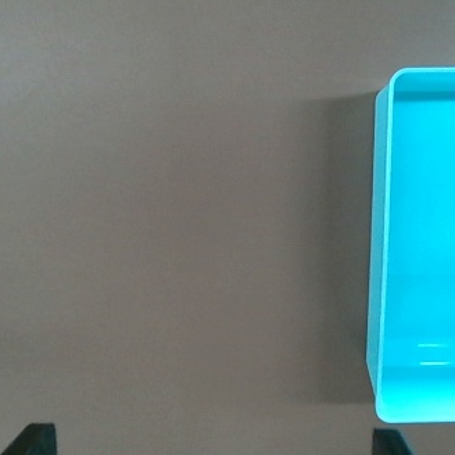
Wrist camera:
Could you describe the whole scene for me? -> A bright blue plastic container sits on a plain grey-brown surface, partly cut off by the right edge of the photo. Its shadow falls on the surface to its left. Two dark gripper fingers poke in at the bottom edge, and the rest of the surface is bare.
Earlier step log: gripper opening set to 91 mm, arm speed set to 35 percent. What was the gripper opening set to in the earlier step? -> 91 mm
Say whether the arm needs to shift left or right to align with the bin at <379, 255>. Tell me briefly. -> Should be right.
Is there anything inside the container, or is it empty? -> The visible part is empty
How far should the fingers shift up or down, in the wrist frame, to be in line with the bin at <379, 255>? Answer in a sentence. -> Moving 0.6cm up aligns it.
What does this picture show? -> It shows a bright blue rectangular container on a plain grey-brown surface, with the dark tips of a gripper at the bottom edge.
